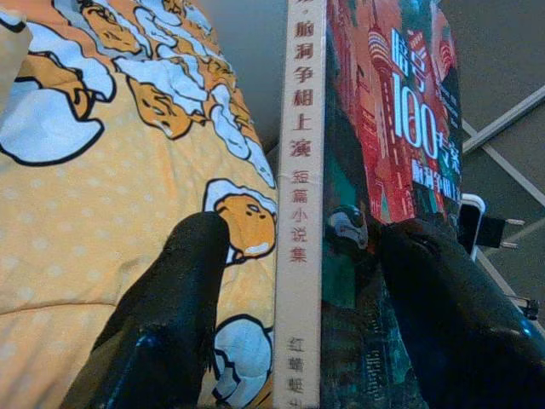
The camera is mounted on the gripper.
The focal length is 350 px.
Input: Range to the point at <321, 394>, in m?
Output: 0.071 metres
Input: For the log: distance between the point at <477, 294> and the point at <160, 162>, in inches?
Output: 17.2 inches
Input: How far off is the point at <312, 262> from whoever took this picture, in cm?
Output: 7.4 centimetres
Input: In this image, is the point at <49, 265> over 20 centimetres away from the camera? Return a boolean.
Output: true
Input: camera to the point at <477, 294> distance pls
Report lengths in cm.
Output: 6.5 centimetres
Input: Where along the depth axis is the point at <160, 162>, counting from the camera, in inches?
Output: 17.8 inches
